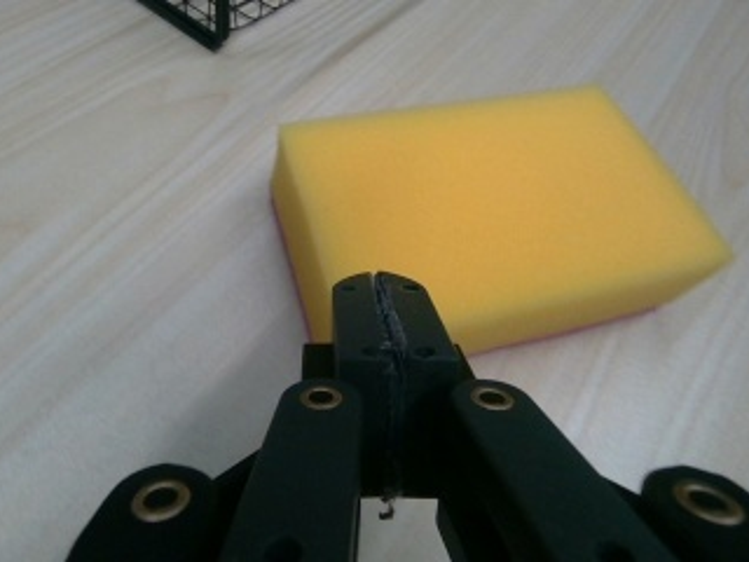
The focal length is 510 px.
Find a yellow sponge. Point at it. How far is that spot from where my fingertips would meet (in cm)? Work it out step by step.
Where the fingertips would meet: at (373, 314), depth ~ 11.4 cm
Yellow sponge: at (511, 200), depth ~ 13.9 cm
Forward = object depth - fingertip depth = 13.9 - 11.4 = 2.5 cm
Right of the fingertips ~ 4.0 cm
Down from the fingertips ~ -3.0 cm
Total distance = sqrt(forward**2 + right**2 + down**2) = sqrt(2.5**2 + 4.0**2 + (-3.0)**2) = 5.6 cm
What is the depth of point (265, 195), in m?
0.166
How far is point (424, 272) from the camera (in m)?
0.125
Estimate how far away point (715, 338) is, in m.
0.158
